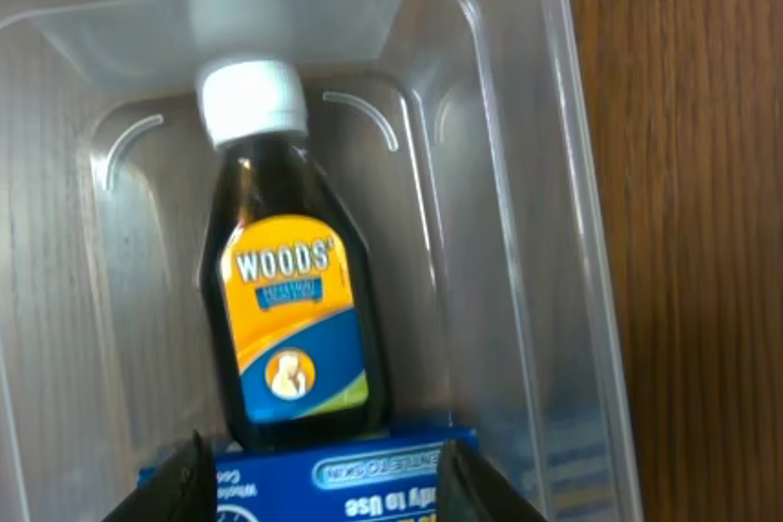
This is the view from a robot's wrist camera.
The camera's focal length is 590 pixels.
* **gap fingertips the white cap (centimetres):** 12
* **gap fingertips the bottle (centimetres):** 8
